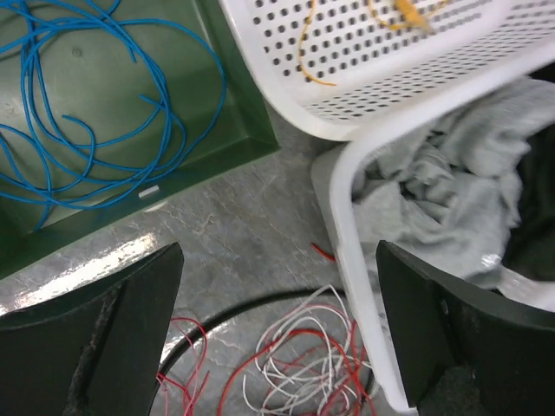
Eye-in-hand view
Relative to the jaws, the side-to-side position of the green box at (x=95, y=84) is 12 centimetres left.
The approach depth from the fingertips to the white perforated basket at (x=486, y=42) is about 25 centimetres.
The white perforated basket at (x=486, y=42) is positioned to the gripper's right.
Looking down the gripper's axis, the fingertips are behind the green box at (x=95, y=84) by 13 centimetres.
